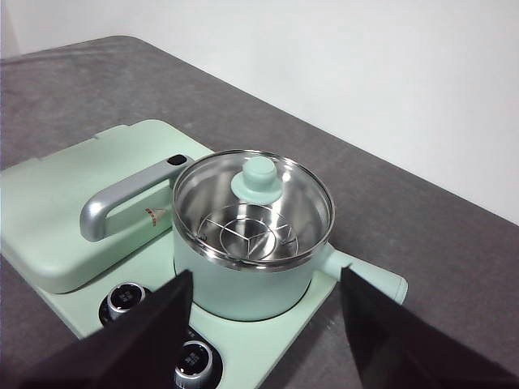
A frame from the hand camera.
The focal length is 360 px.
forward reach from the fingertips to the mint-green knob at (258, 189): 0.20 metres
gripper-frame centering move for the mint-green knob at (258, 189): left 0.01 metres / down 0.04 metres
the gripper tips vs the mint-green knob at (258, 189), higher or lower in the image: lower
